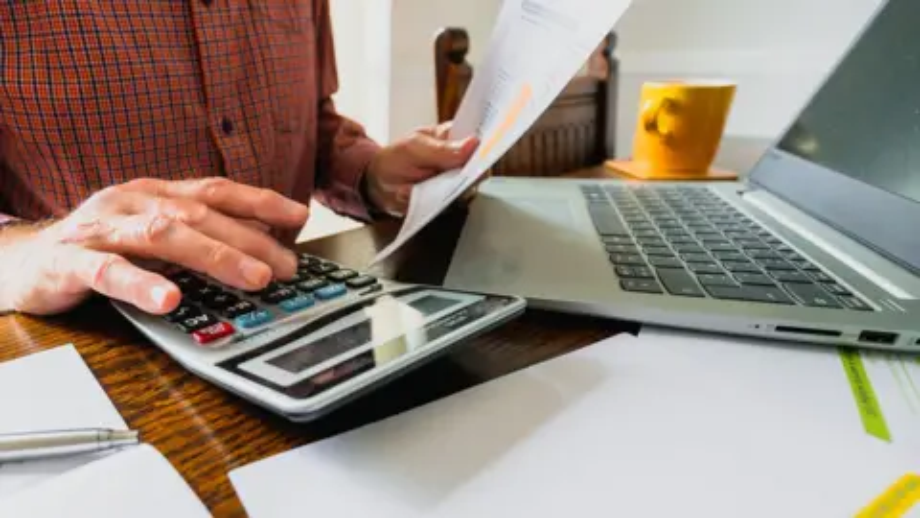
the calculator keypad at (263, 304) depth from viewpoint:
349 mm
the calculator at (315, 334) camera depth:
315 mm
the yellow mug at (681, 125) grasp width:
91 mm
